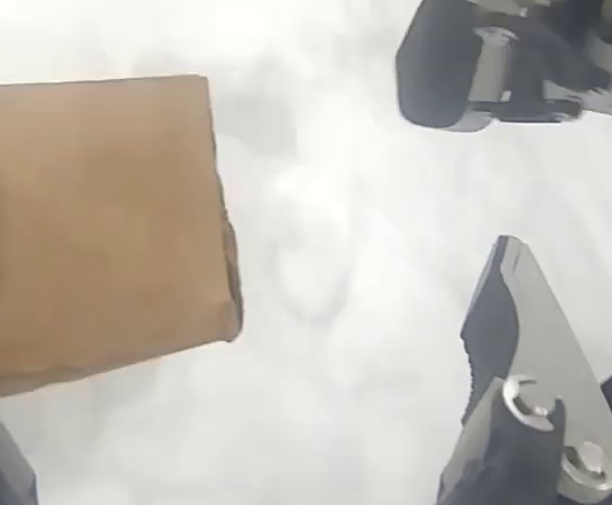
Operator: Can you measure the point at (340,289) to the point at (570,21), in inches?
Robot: ~6.9 in
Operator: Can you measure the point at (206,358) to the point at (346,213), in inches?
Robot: ~4.0 in
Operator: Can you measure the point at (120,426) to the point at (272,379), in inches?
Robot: ~2.9 in
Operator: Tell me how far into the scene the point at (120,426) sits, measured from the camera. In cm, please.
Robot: Approximately 23.0 cm.
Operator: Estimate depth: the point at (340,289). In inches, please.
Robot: Estimated at 11.2 in.
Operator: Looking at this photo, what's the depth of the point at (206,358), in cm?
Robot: Approximately 25.0 cm.
